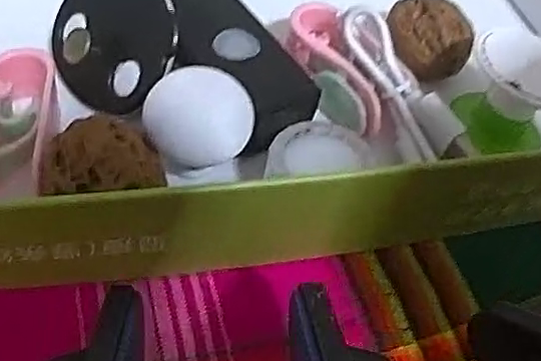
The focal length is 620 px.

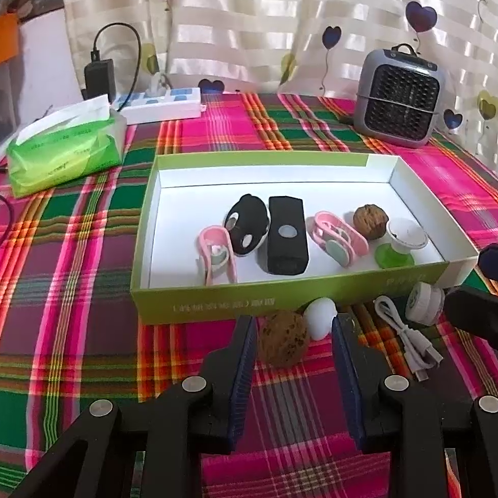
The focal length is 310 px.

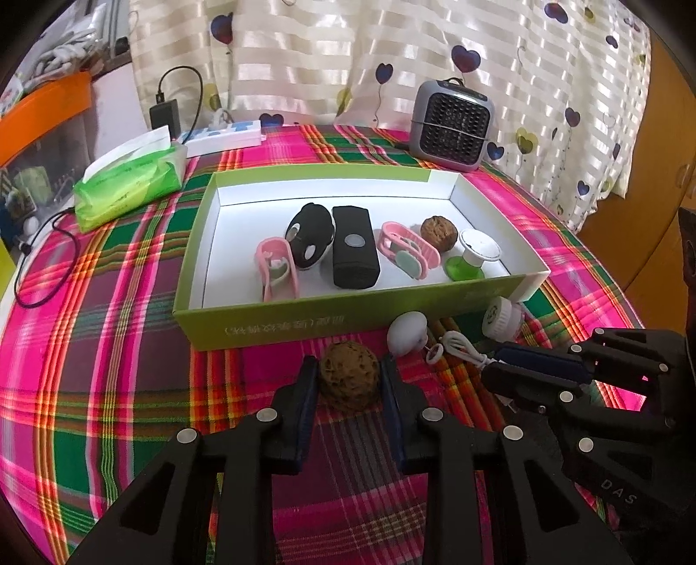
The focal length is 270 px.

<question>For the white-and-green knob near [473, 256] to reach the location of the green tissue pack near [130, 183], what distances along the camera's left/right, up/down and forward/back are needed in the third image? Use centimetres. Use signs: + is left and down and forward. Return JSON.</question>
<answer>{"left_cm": 31.1, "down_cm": -9.0, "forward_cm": 2.4}</answer>
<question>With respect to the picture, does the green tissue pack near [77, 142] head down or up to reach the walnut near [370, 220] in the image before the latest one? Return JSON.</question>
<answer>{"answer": "down"}</answer>
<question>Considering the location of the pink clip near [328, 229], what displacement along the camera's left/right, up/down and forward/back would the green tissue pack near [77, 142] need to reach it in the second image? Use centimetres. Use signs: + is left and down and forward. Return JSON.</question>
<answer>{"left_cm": -25.3, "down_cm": 9.6, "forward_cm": -2.5}</answer>
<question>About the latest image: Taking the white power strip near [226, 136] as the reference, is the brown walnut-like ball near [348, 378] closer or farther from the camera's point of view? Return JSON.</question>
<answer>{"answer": "closer"}</answer>
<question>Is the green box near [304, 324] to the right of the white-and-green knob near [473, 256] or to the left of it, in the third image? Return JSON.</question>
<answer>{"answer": "left"}</answer>
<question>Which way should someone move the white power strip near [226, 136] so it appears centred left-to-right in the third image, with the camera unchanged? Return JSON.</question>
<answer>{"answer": "right"}</answer>
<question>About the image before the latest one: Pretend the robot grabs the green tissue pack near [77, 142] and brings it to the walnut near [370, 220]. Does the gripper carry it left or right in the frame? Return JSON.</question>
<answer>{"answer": "right"}</answer>
